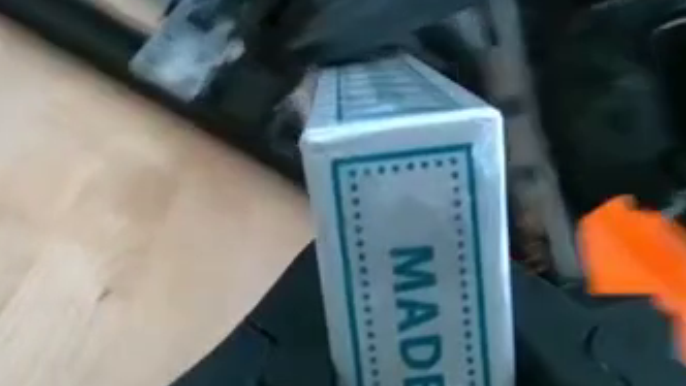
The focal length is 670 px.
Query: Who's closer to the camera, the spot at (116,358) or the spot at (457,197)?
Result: The spot at (457,197)
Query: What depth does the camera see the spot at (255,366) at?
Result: Roughly 0.066 meters
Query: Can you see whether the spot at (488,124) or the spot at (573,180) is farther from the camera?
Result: The spot at (573,180)
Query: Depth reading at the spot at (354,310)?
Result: Roughly 0.064 meters
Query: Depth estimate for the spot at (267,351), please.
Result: Roughly 0.069 meters
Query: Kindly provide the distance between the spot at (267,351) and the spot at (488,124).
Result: Roughly 0.031 meters
